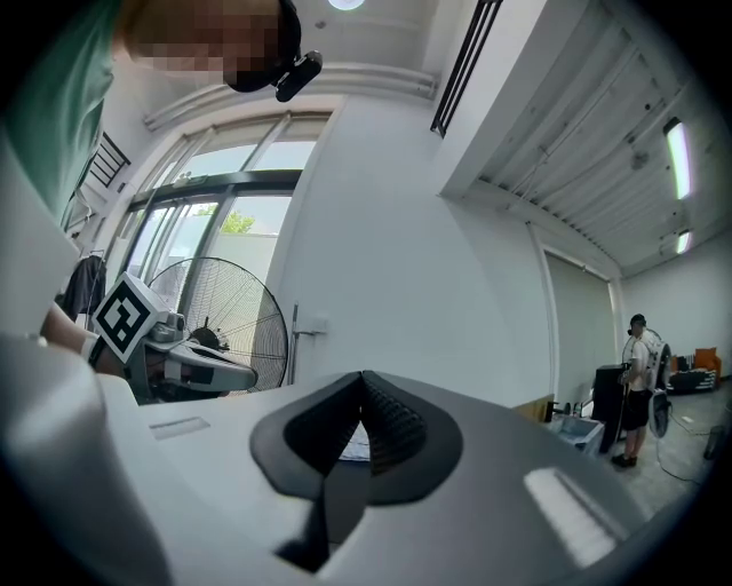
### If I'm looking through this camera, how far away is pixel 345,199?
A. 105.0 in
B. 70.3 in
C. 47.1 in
C

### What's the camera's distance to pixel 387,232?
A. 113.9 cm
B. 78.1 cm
A

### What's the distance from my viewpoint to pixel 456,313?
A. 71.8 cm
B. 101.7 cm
B

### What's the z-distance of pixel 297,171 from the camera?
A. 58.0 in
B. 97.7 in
A

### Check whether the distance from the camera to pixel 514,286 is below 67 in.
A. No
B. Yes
B

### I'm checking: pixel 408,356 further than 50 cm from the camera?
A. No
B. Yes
B

